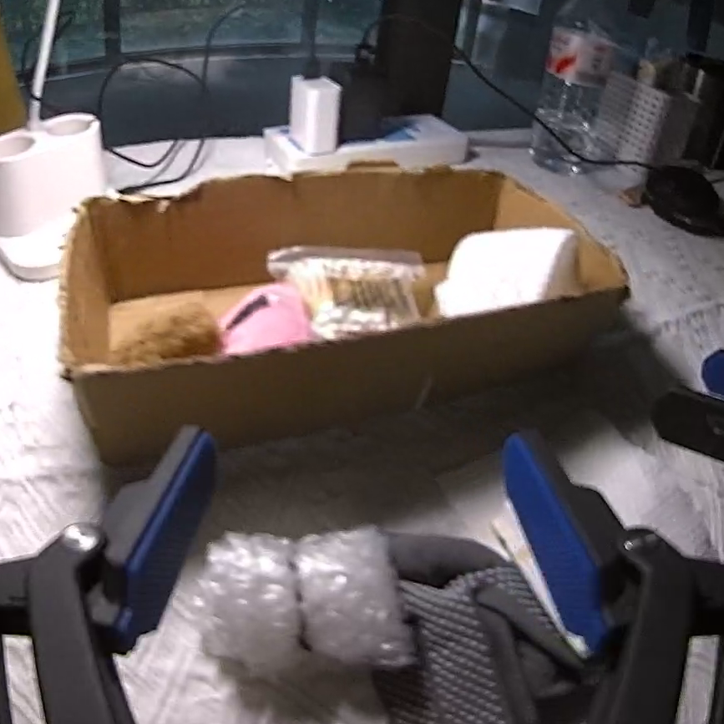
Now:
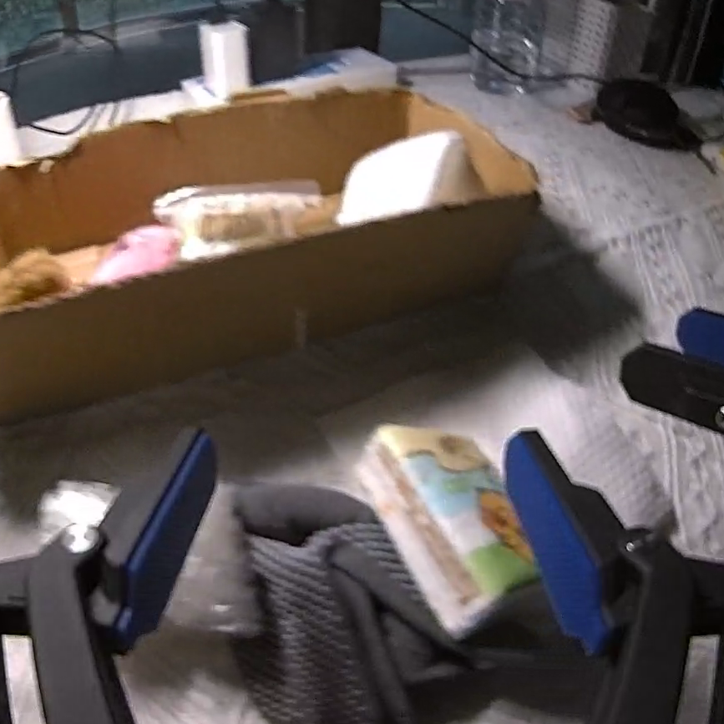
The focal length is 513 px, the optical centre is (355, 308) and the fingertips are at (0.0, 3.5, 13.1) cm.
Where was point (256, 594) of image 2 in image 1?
[412, 630]
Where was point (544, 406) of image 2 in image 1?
[624, 471]
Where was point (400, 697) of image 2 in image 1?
[531, 713]
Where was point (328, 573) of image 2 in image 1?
[476, 610]
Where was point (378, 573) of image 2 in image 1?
[518, 608]
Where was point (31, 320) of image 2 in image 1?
[195, 374]
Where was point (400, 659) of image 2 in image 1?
[532, 679]
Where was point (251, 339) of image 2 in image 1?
[379, 401]
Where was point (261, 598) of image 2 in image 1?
[415, 634]
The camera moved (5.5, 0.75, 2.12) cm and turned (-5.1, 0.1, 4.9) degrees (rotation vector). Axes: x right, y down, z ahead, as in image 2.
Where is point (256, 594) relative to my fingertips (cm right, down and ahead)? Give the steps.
Same point in image 1: (412, 630)
Lens distortion: too large to triangulate
Estimated depth ≈ 13.1 cm
Right of the camera ≈ -2.9 cm
Down from the camera ≈ 8.3 cm
From the fingertips = (right, down, depth) - fingertips = (-2.9, 8.3, 13.1) - (0.0, 3.5, 13.1) = (-2.9, 4.8, 0.0) cm
Between the fingers? no
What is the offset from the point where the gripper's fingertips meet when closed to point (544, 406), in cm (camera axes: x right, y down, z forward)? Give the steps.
Same point in image 1: (624, 471)
Lens distortion: too large to triangulate
Estimated depth ≈ 19.2 cm
Right of the camera ≈ 7.6 cm
Down from the camera ≈ 3.9 cm
From the fingertips = (right, down, depth) - fingertips = (7.6, 3.9, 19.2) - (0.0, 3.5, 13.1) = (7.6, 0.4, 6.1) cm
Between the fingers? no
